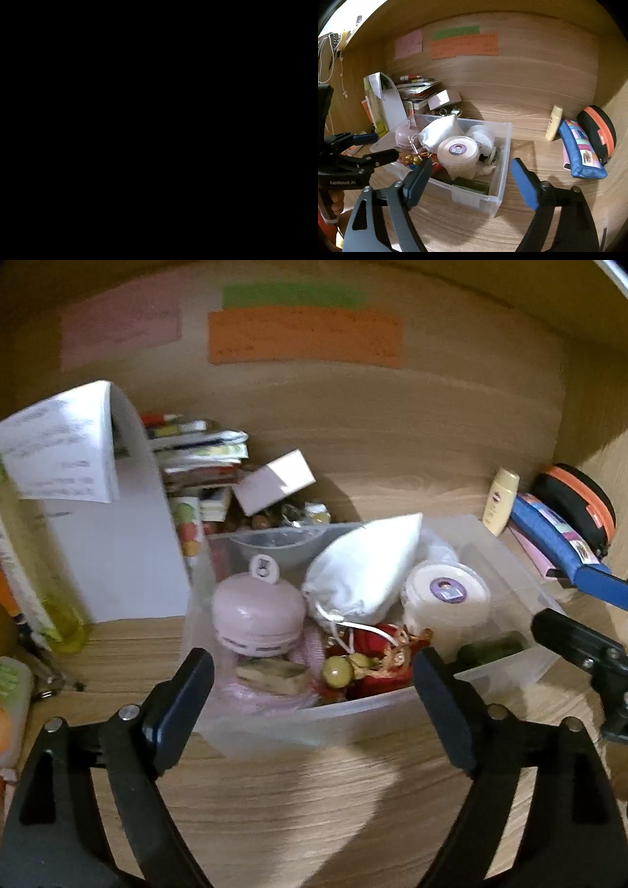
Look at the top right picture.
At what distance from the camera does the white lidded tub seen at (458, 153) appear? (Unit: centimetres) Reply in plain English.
The white lidded tub seen at (458, 153) appears at a camera distance of 18.4 cm.
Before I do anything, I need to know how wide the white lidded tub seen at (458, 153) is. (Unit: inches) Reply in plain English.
From the image, the width of the white lidded tub seen at (458, 153) is estimated at 2.5 in.
